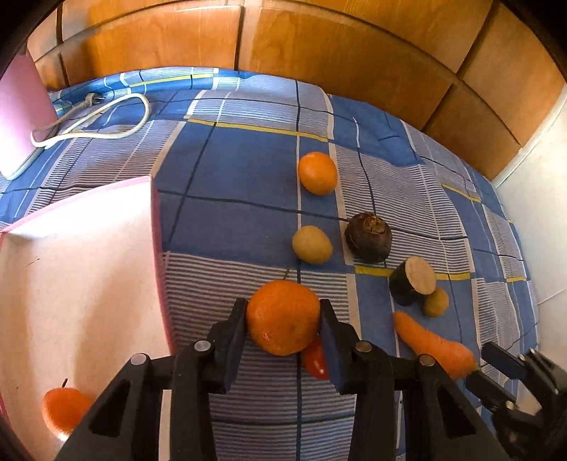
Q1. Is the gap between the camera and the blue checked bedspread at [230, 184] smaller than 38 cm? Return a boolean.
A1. true

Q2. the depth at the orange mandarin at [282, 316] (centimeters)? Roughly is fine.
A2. roughly 10 cm

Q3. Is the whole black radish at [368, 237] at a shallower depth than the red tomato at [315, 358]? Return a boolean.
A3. false

